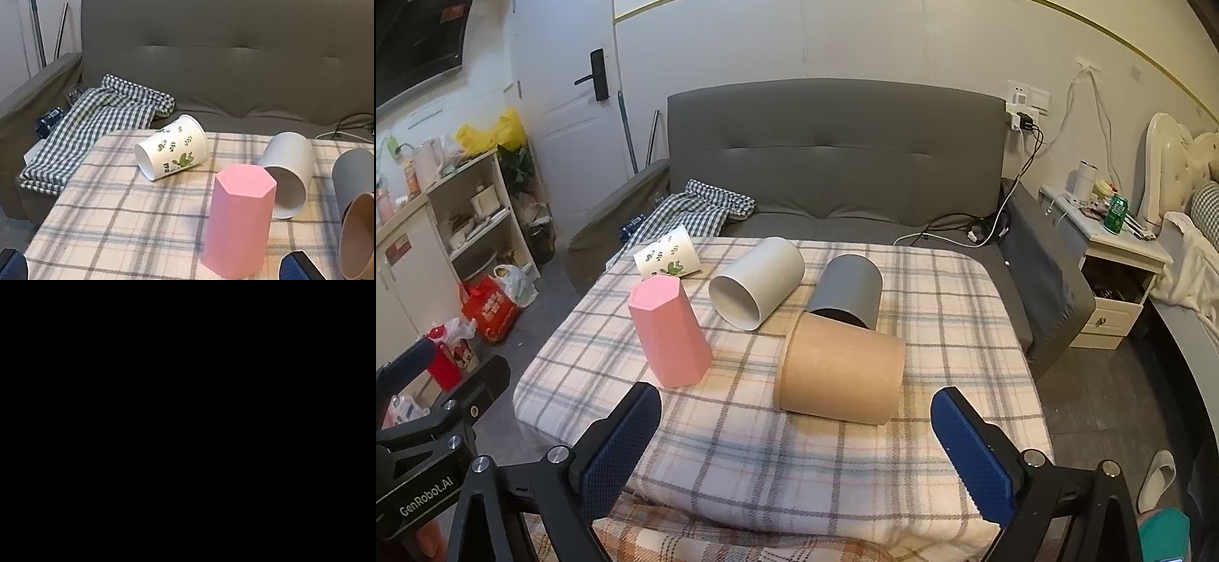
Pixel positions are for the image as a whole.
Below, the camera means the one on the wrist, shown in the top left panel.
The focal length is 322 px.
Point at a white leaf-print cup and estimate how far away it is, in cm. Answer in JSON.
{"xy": [172, 155], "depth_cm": 40.0}
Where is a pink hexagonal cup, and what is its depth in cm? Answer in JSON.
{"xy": [238, 222], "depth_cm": 25.4}
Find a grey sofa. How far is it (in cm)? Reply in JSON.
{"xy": [238, 67], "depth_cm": 98.9}
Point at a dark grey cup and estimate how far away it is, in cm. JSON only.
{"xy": [360, 177], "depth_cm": 30.1}
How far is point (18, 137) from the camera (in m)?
0.88
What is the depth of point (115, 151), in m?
0.49
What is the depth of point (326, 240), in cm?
31.1
